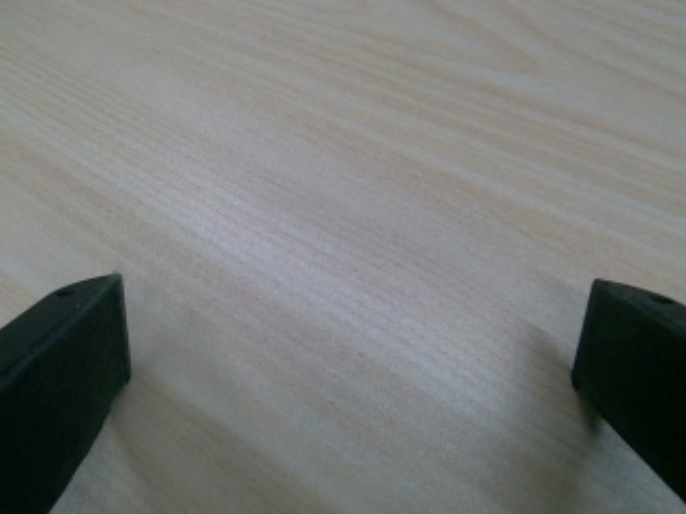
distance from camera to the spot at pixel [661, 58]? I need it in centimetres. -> 15.0 cm
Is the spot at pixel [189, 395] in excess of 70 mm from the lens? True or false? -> true
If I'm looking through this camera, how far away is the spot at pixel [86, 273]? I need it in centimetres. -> 10.5 cm
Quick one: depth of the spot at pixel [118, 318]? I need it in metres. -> 0.077 m
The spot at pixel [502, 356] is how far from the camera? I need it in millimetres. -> 105 mm
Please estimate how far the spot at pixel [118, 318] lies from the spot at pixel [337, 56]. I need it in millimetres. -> 103 mm
